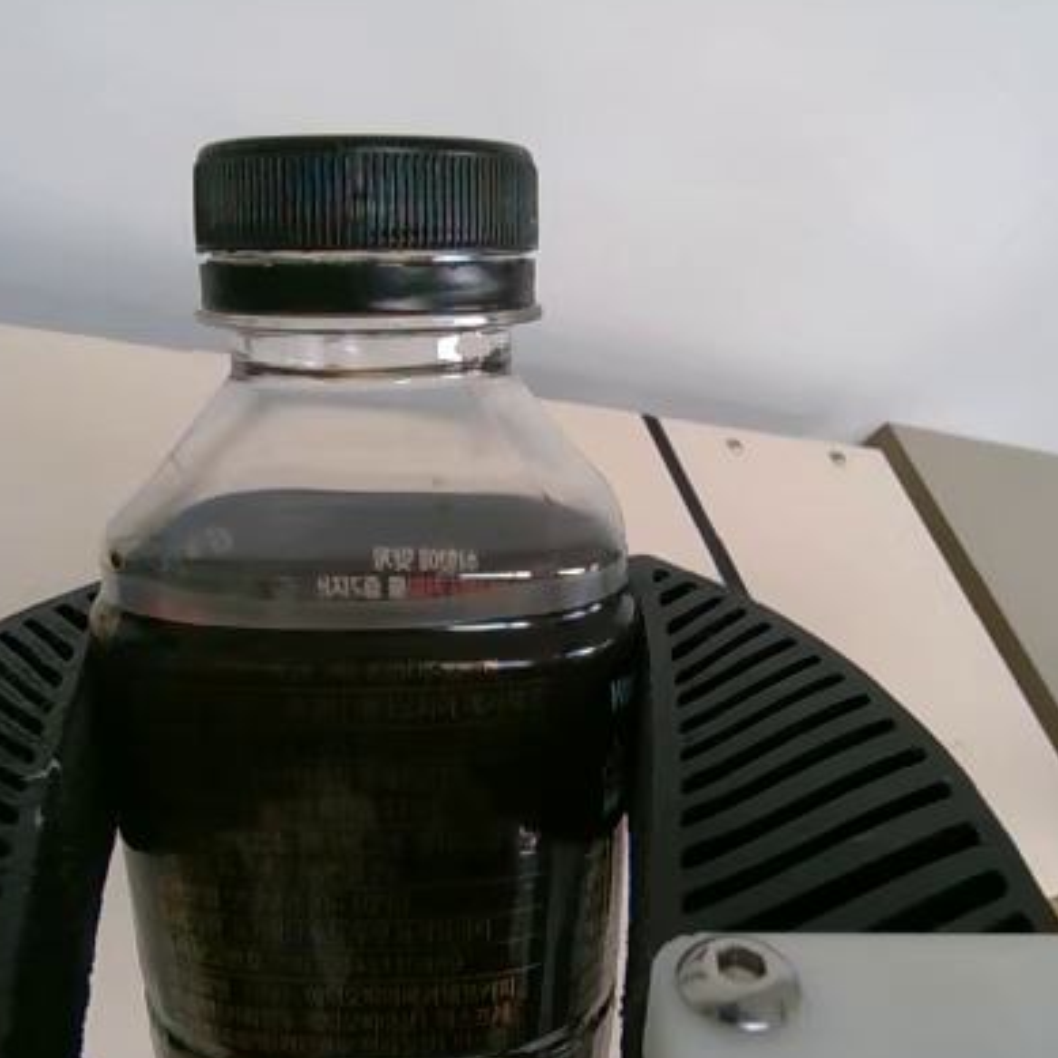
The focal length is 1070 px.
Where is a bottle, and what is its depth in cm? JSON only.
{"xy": [365, 613], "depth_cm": 9.9}
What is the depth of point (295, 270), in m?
0.103
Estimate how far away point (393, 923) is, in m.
0.105
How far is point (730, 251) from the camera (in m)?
0.694
